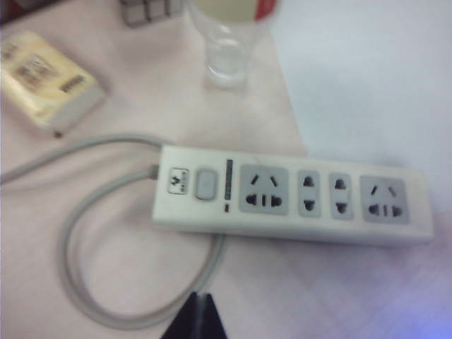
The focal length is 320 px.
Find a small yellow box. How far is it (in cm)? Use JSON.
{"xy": [48, 80], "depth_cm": 24.5}
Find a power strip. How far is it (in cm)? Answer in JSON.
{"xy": [293, 197], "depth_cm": 22.2}
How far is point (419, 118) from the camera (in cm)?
29.8
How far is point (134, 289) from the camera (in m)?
0.230
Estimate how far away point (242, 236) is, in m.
0.249
